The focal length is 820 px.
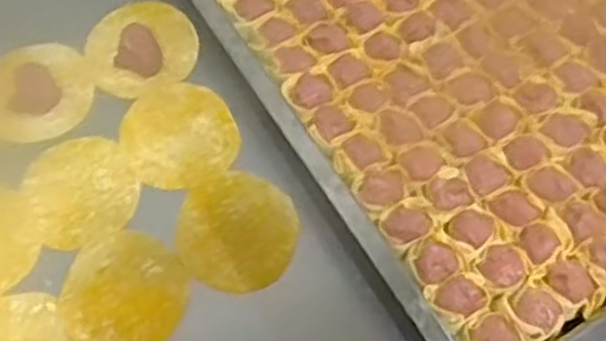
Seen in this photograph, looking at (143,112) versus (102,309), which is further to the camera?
(143,112)

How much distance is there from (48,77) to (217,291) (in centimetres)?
19.8

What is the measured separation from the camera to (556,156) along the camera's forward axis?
20.93 inches

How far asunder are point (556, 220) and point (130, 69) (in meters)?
0.31

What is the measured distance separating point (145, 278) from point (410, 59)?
0.23m

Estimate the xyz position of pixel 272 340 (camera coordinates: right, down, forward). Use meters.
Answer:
(-0.019, 0.107, 0.513)

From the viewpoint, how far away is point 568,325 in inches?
19.47

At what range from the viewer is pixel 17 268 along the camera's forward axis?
1.732 feet

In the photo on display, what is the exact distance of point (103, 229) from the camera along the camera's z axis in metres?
0.54

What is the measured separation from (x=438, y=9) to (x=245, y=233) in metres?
0.20

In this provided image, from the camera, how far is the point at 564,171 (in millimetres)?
527

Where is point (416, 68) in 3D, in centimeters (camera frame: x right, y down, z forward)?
(7.6, -6.8, 56.0)

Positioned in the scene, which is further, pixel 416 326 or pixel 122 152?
pixel 122 152

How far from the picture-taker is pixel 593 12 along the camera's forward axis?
0.58m

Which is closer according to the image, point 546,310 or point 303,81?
point 546,310

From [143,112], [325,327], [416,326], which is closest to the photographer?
[416,326]

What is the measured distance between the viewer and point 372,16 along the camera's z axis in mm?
579

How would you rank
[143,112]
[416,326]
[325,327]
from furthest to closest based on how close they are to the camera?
[143,112], [325,327], [416,326]

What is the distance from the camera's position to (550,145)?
1.757 ft

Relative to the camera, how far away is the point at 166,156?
1.855 ft

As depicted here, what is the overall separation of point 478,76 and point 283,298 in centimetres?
19.6

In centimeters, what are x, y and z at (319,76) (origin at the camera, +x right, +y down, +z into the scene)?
(1.1, -6.3, 55.9)

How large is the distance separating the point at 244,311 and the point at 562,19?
0.29 m
